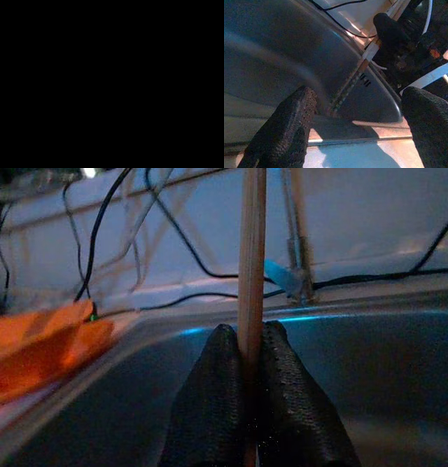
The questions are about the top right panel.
Prompt: How far is the surface at (x=245, y=48) from where the picture was taken? Answer in metres. Answer in a sentence.
Response: From the viewpoint of this photo, the surface at (x=245, y=48) is 0.43 m away.

Prompt: What's the camera's distance to the surface at (x=250, y=161)? Answer in metres. Answer in a sentence.
Response: From the lens, the surface at (x=250, y=161) is about 0.06 m away.

Prompt: Give me the range from the camera to the surface at (x=262, y=126). Answer in metres. Answer in a sentence.
Response: The distance between the lens and the surface at (x=262, y=126) is 0.07 m.

Prompt: Can you tell how far the surface at (x=410, y=117) is from the camera? Answer in metres. Answer in a sentence.
Response: Seen from the camera, the surface at (x=410, y=117) lies at a depth of 0.09 m.

Prompt: How far is the surface at (x=225, y=37) from where the picture was taken? Answer in metres. Answer in a sentence.
Response: The image puts the surface at (x=225, y=37) at a depth of 0.40 m.

Prompt: Is the surface at (x=382, y=140) out past 0.1 m from the camera? Write 1 for yes and 0 for no.
Response: 1

Prompt: How far does the surface at (x=319, y=30) lie from the point of view of this shot? Answer in metres. Answer in a sentence.
Response: The distance from the camera to the surface at (x=319, y=30) is 0.50 m.

